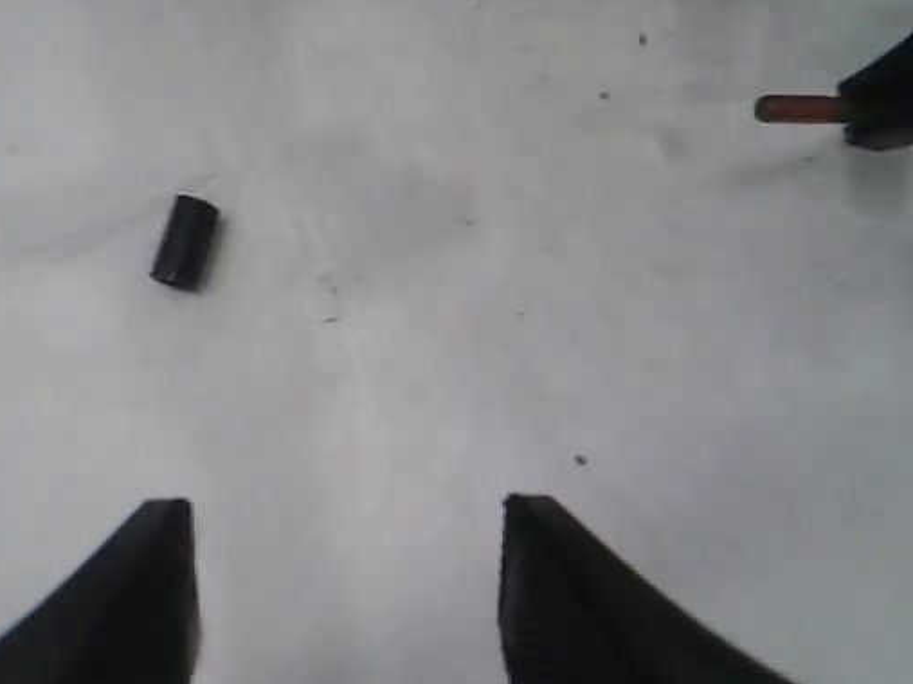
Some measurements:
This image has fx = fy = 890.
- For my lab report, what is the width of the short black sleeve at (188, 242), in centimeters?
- 2.0 cm.
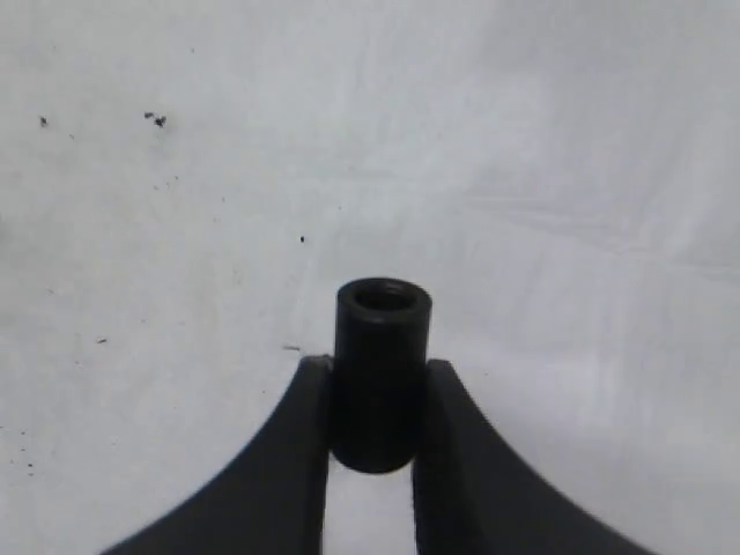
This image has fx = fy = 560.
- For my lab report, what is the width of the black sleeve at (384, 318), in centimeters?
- 1.7 cm.
